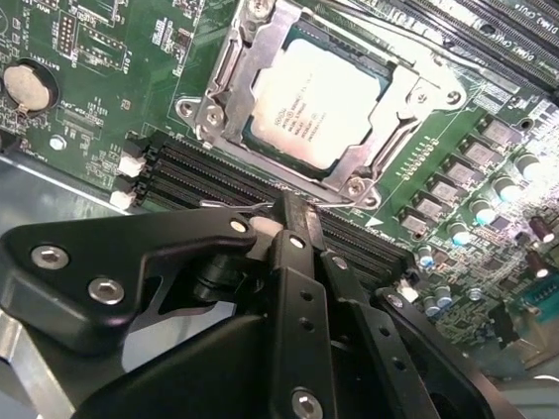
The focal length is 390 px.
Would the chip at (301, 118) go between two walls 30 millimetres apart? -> No.
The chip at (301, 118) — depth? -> Roughly 0.160 metres from the viewpoint.
